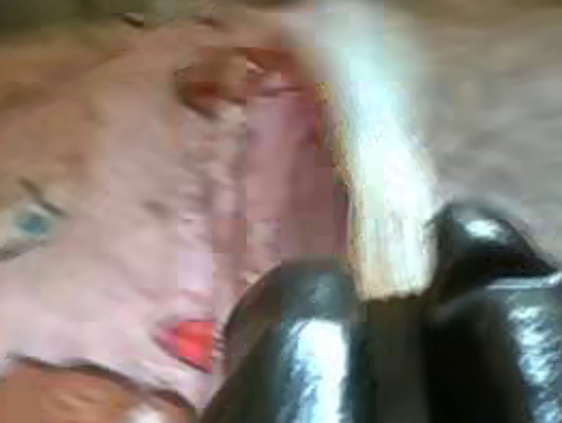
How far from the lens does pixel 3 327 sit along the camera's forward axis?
0.71 meters

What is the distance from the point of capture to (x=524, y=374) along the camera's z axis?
64mm

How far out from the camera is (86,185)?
875 millimetres

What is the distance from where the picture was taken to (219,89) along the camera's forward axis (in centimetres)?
95.5

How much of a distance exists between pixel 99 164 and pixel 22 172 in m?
0.08

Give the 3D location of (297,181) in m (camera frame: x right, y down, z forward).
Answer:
(0.015, -0.026, 0.791)

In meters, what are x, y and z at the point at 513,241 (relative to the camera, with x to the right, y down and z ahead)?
(0.023, 0.003, 0.084)

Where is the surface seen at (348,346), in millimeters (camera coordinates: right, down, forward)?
(5, 11, 70)

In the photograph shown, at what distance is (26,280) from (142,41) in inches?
15.32

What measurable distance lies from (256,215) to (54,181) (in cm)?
24.5

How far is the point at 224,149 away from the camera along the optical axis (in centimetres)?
86.8

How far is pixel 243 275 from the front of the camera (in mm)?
701

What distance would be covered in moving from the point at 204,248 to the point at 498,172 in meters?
0.30

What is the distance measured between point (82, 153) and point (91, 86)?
0.12 metres

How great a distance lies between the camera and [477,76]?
1.02 meters

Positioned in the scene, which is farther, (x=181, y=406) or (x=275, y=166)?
(x=275, y=166)

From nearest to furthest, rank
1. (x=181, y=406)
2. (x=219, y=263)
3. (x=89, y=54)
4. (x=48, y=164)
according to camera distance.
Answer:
1. (x=181, y=406)
2. (x=219, y=263)
3. (x=48, y=164)
4. (x=89, y=54)

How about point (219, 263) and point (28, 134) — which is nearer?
point (219, 263)

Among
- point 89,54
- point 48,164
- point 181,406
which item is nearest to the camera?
point 181,406

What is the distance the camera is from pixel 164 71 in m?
1.00

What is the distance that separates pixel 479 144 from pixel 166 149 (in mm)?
321

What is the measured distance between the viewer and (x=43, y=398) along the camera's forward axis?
633mm

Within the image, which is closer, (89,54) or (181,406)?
(181,406)
